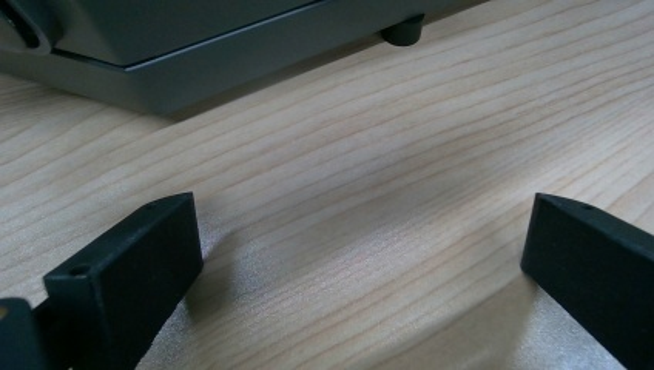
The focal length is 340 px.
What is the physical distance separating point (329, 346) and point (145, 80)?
0.111 meters

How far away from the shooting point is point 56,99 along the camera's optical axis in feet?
0.511

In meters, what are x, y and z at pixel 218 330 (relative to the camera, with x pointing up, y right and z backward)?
(-0.047, -0.035, -0.107)

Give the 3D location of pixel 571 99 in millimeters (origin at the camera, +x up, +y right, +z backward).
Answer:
(40, 114, -155)

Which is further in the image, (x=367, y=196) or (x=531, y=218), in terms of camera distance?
(x=367, y=196)

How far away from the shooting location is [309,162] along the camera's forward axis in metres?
0.139

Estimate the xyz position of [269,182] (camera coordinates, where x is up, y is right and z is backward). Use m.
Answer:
(0.001, -0.023, -0.134)

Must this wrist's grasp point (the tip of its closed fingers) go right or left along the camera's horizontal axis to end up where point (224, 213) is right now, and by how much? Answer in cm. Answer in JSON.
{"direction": "left", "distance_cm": 4.9}

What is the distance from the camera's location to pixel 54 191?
131 millimetres

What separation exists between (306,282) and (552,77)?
15.4 centimetres

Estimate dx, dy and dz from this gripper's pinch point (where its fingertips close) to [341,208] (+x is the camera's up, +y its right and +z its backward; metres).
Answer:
(-0.002, -0.004, -0.015)

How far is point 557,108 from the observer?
0.500 feet

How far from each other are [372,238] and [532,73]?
121 millimetres

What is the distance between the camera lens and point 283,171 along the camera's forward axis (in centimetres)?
13.6

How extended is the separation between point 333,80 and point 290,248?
0.283 ft

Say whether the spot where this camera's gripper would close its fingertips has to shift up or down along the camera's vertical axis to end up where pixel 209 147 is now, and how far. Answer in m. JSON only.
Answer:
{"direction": "up", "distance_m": 0.024}

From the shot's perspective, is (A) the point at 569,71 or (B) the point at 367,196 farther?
(A) the point at 569,71

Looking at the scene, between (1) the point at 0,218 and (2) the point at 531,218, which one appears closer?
(2) the point at 531,218

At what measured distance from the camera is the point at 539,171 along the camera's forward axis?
13.6 cm

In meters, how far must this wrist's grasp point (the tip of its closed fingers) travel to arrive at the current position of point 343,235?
0.015

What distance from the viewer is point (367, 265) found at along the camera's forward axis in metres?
0.117

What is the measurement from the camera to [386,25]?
16.4 centimetres

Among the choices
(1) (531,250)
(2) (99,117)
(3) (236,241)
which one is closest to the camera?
(1) (531,250)

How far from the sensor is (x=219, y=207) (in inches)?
5.06

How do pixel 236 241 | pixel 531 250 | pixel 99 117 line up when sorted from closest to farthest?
1. pixel 531 250
2. pixel 236 241
3. pixel 99 117

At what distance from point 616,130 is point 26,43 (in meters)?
0.223

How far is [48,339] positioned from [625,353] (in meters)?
0.108
